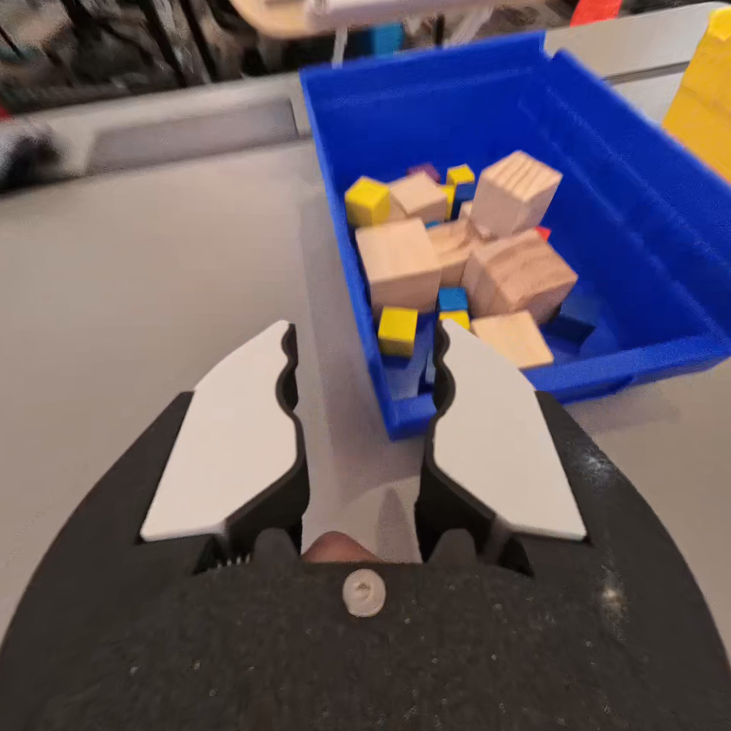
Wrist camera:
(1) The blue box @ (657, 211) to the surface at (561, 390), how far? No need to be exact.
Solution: Roughly 14 cm.
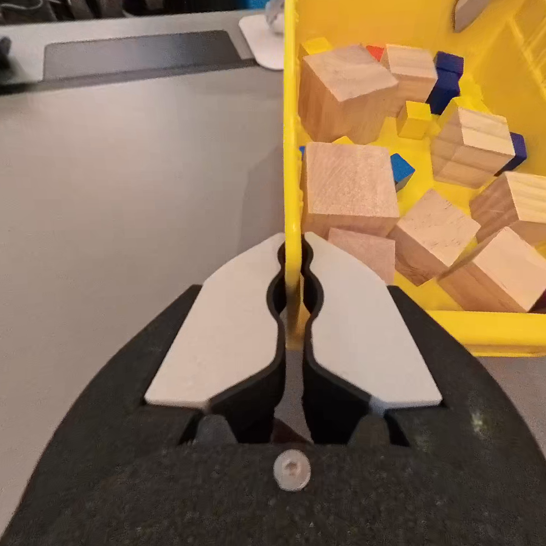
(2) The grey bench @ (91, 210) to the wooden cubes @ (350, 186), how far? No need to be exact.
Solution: Roughly 25 cm.
